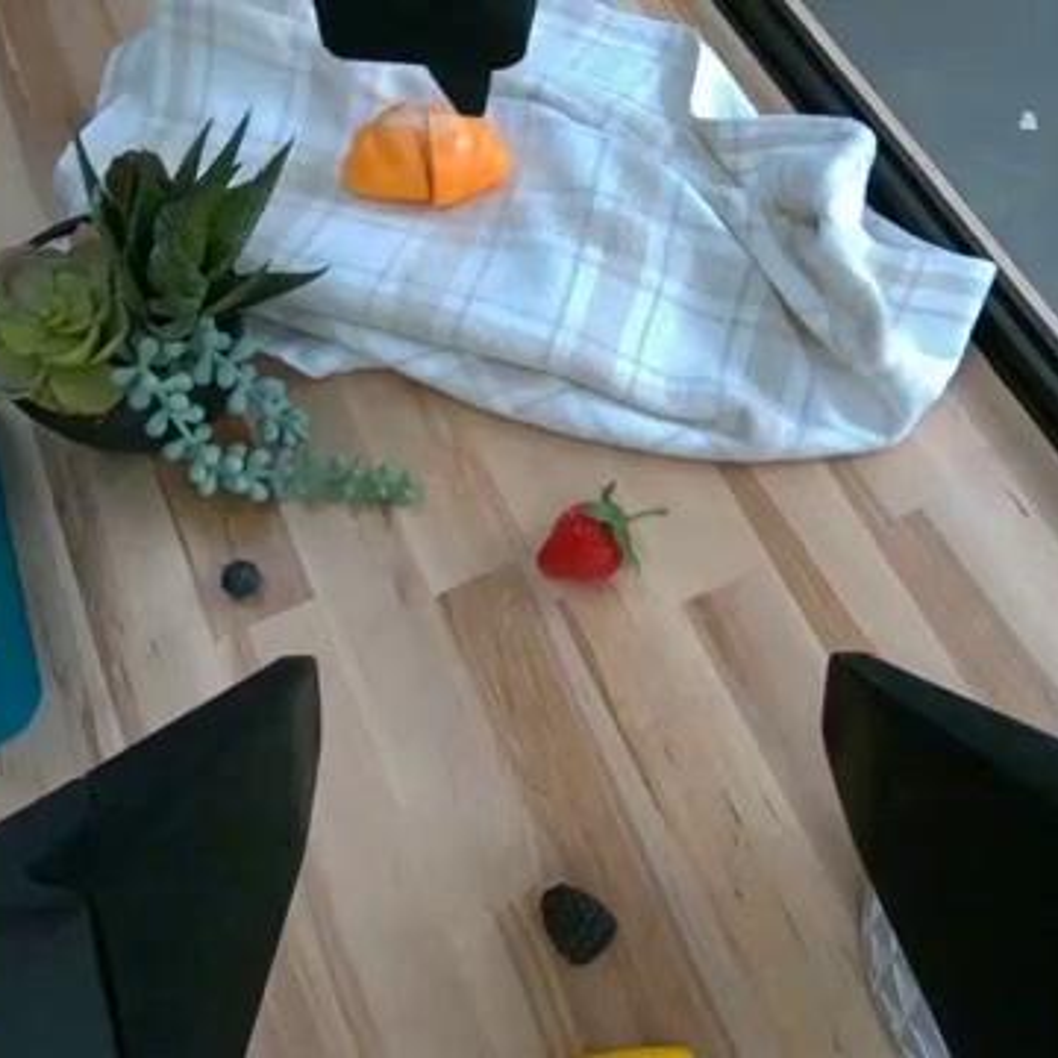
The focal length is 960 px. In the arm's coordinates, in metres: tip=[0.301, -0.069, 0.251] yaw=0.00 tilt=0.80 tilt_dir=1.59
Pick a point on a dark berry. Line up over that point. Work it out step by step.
Dark berry: at (577, 921)
Where the gripper would land: (540, 892)
Gap right in the image ≈ 0.012 m
Gap up in the image ≈ -0.010 m
Image right, in the arm's axes = (cos(yaw), sin(yaw)) = (cos(0.00), sin(0.00)) = (1.000, 0.000)
Image up, in the arm's axes = (-sin(yaw), cos(yaw)) = (0.000, 1.000)
Move = gap right × image right + gap up × image up = 0.012 × (1.000, 0.000) + (-0.010) × (0.000, 1.000) = (0.012, -0.010) m
New position = tip + move = (0.301, -0.069) + (0.012, -0.010) = (0.313, -0.079) m
Length of the move = √(0.012² + (-0.010)²) = 0.016 m
Lined up already (within 0.02 m)? 0.016 < 0.02, so yes
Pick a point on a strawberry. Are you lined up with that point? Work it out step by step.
Strawberry: at (589, 539)
Where the gripper would land: (540, 892)
Gap right in the image ≈ 0.021 m
Gap up in the image ≈ 0.128 m
Image right, in the arm's axes = (cos(yaw), sin(yaw)) = (cos(0.00), sin(0.00)) = (1.000, 0.000)
Image up, in the arm's axes = (-sin(yaw), cos(yaw)) = (0.000, 1.000)
Move = gap right × image right + gap up × image up = 0.021 × (1.000, 0.000) + 0.128 × (0.000, 1.000) = (0.021, 0.128) m
New position = tip + move = (0.301, -0.069) + (0.021, 0.128) = (0.322, 0.059) m
Length of the move = √(0.021² + 0.128²) = 0.130 m
Lined up (within 0.02 m)? 0.130 ≥ 0.02, so no
